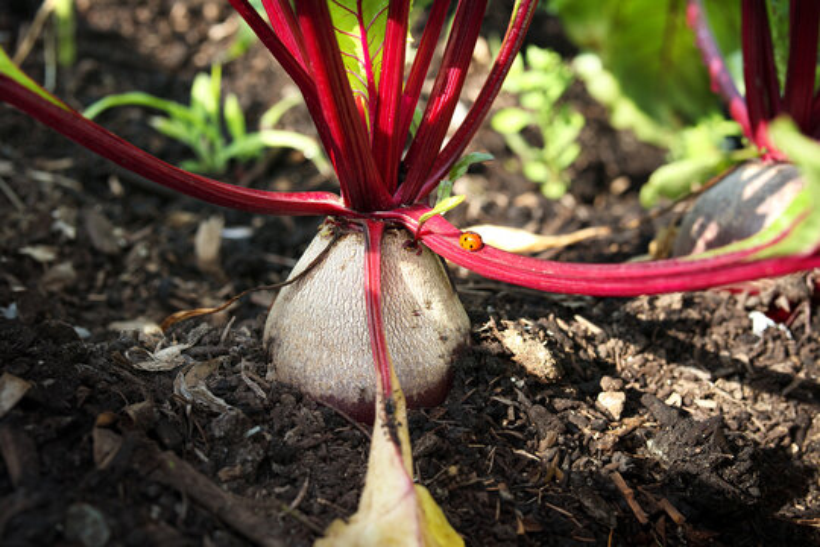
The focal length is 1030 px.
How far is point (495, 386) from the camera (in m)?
0.322
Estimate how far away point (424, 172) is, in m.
0.327
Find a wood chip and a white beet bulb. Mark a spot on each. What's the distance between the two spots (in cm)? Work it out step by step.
Wood chip: pixel (629, 497), depth ≈ 30.0 cm
White beet bulb: pixel (340, 324), depth ≈ 31.0 cm
Offset in the image plane ≈ 9.8 cm
Depth offset = 31.0 - 30.0 = 1.0 cm
Total distance = √(offset in the image plane² + depth offset²) = √(9.8² + 1.0²) = 9.9 cm
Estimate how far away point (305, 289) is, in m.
0.321
